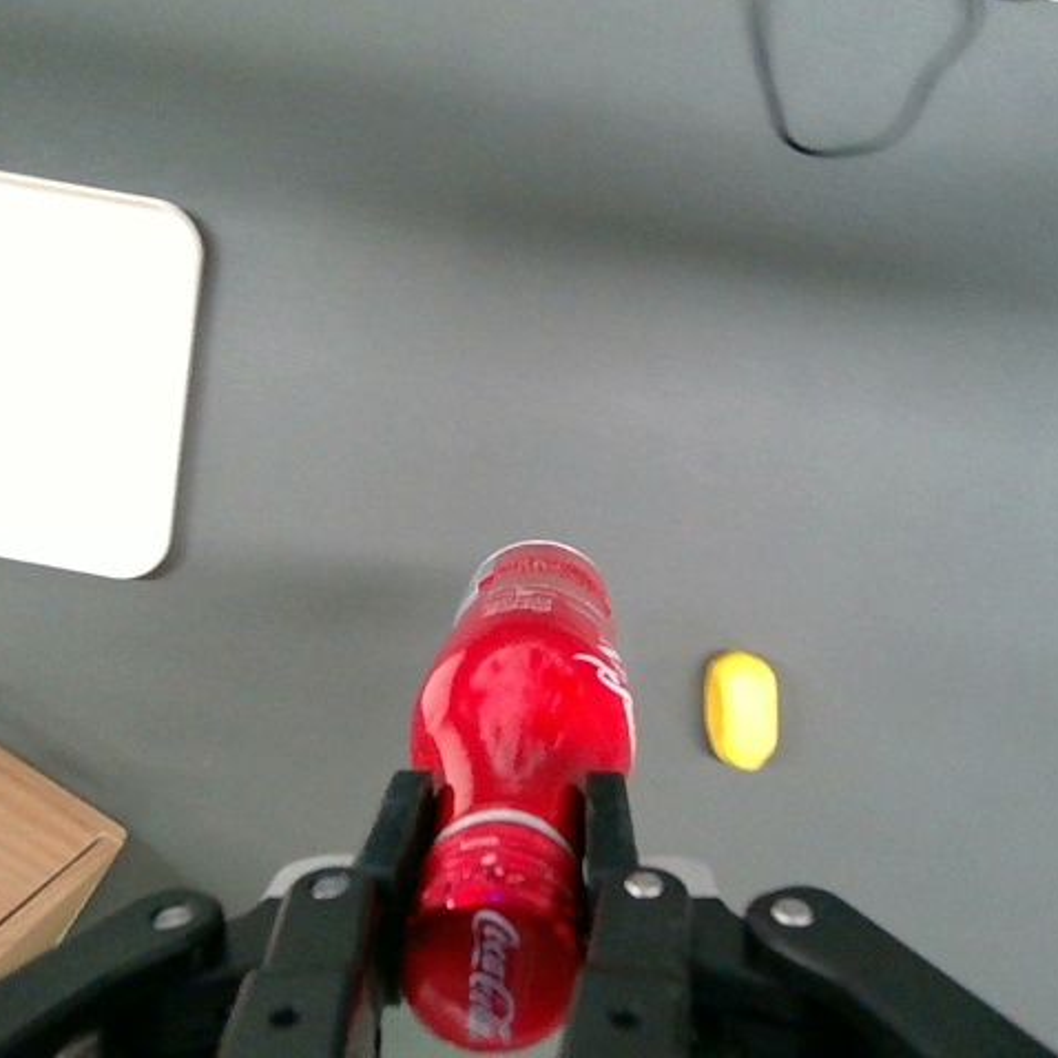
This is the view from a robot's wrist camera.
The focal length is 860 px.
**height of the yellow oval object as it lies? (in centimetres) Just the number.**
4.3

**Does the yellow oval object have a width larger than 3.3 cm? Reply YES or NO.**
YES.

